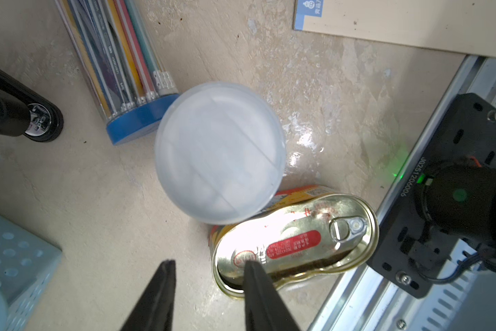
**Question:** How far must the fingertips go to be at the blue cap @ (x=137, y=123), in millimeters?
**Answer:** 105 millimeters

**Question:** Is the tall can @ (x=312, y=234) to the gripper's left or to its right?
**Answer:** right

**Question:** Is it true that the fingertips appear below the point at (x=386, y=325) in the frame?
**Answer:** no

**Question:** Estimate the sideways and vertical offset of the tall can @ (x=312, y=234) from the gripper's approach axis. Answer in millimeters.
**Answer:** right by 84 millimeters / down by 66 millimeters

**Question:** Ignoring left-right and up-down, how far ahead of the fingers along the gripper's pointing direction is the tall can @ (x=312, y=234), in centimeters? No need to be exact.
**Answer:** 8 centimeters

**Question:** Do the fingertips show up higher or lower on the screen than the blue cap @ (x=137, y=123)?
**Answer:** lower

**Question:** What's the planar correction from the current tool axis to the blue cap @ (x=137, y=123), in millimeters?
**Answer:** left by 54 millimeters / up by 27 millimeters

